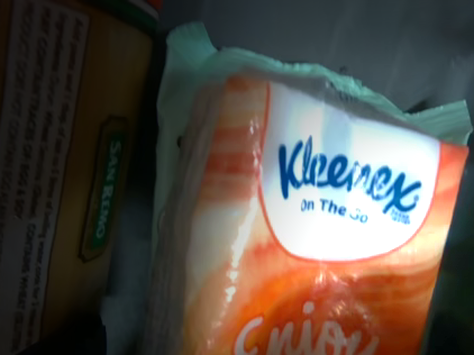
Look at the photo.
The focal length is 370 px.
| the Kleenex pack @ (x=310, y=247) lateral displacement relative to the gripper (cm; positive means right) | 1.2 |
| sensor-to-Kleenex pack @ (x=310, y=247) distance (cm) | 7.2 |
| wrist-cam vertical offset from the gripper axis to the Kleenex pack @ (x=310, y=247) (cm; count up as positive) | 3.3 |
